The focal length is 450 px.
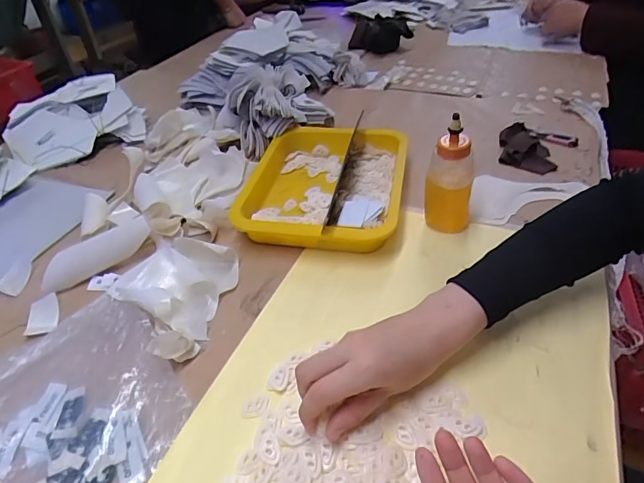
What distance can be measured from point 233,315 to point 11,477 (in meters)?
0.214

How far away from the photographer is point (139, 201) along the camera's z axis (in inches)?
23.82

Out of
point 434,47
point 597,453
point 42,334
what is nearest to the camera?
point 597,453

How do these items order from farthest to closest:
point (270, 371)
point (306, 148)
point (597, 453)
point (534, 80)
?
point (534, 80), point (306, 148), point (270, 371), point (597, 453)

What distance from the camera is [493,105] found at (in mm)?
799

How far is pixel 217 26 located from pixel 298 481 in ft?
5.020

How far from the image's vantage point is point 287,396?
37.9 centimetres

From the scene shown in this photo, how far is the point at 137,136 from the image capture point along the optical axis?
0.754 m

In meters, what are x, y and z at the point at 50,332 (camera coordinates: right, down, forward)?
(-0.269, 0.090, 0.437)

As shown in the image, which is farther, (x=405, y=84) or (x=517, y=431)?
(x=405, y=84)

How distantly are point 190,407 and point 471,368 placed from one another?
9.58 inches

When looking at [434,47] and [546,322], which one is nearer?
[546,322]

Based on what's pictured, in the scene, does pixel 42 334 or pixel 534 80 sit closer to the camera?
pixel 42 334

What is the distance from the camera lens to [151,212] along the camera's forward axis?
54.7 cm

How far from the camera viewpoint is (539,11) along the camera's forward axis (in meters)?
1.064

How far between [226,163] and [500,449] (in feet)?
1.574

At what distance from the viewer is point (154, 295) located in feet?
1.382

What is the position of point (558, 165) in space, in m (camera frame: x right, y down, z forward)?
(0.321, -0.104, 0.611)

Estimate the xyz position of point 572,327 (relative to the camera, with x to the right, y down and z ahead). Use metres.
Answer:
(0.231, 0.079, 0.414)

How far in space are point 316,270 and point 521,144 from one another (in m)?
0.381

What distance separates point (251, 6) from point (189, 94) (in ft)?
2.631

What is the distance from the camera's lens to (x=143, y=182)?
605 millimetres

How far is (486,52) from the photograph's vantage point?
42.17 inches
